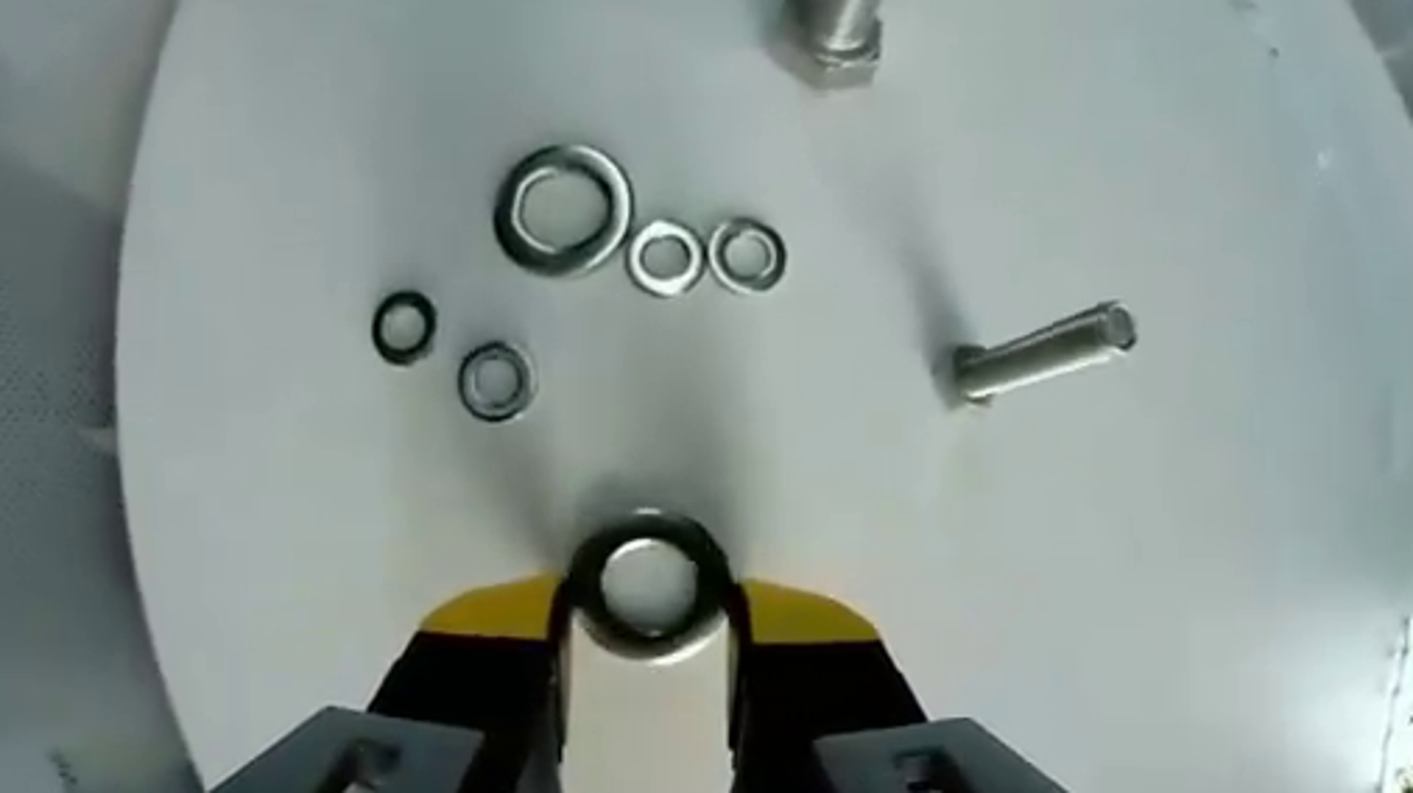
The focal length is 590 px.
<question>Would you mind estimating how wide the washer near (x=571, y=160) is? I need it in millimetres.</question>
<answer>34 mm.</answer>
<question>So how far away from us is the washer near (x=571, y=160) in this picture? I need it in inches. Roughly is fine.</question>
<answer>6 in.</answer>
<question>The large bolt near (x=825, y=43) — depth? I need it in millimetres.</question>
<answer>136 mm.</answer>
